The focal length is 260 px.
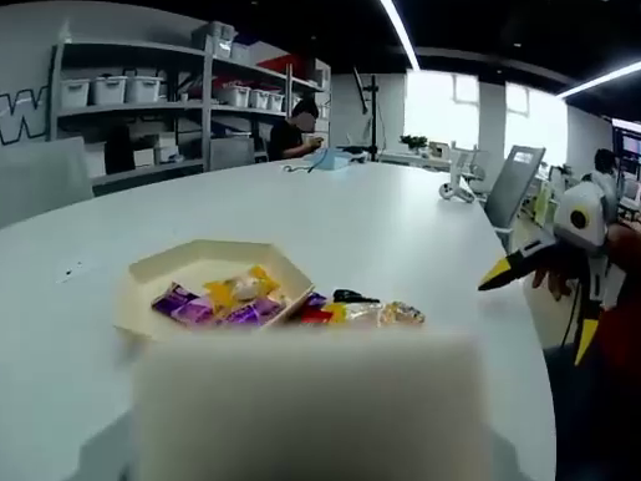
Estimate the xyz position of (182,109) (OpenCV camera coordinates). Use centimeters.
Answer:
(-128.3, -123.1, 199.9)

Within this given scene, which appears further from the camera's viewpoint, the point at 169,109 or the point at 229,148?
the point at 229,148

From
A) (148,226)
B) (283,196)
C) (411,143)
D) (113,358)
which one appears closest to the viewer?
(113,358)

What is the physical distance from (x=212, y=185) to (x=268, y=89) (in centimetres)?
316.3

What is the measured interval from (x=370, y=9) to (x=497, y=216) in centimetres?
338.5

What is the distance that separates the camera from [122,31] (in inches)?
55.48

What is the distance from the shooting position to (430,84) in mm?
4367

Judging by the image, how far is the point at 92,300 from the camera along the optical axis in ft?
0.73

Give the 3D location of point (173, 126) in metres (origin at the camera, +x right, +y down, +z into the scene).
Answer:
(-1.608, -1.252, 2.377)

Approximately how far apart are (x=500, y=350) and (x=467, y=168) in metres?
4.75

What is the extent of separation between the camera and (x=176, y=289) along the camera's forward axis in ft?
0.80

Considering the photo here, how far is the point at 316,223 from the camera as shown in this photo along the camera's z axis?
0.53 meters

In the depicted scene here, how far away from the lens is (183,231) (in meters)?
0.46

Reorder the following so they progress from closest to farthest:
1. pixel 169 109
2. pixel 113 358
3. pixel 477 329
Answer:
pixel 113 358, pixel 477 329, pixel 169 109

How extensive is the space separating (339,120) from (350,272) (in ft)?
17.27

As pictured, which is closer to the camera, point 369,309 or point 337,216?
point 369,309

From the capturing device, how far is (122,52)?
1276mm

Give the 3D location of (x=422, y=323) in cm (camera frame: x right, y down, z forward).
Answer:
(10.7, 8.7, 25.1)

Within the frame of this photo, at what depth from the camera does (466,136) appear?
4.40 meters

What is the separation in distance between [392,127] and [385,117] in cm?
26.7

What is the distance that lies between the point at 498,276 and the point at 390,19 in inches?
139.66

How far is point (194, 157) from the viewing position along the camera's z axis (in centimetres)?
270.5

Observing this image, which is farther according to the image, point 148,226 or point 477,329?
point 148,226
